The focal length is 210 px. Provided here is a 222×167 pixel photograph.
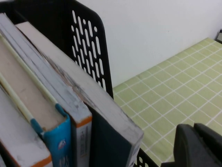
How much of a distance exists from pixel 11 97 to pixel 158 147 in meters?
0.383

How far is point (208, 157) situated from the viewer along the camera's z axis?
8.0 cm

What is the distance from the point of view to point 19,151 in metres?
0.101

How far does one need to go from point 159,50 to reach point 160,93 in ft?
0.442

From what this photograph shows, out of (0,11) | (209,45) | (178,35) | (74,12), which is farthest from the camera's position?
(209,45)

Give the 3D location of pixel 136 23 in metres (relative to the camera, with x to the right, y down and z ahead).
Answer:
(0.058, -0.141, 0.482)

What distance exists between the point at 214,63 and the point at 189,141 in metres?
0.735

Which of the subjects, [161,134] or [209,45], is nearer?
[161,134]

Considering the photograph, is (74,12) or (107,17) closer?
(74,12)

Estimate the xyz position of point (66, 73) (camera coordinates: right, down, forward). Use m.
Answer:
(-0.037, -0.010, 0.172)

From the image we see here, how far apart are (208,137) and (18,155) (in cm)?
8.8

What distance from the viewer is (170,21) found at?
0.580 meters

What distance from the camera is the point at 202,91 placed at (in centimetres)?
62.2

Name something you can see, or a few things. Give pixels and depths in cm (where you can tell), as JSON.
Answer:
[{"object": "dark teal book", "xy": [104, 146]}, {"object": "perforated wall", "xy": [90, 45], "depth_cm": 32.4}]

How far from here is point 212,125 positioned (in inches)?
20.70

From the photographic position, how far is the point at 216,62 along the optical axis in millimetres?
752

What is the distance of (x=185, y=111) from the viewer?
1.809 ft

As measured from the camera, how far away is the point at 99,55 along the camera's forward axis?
31.2 centimetres
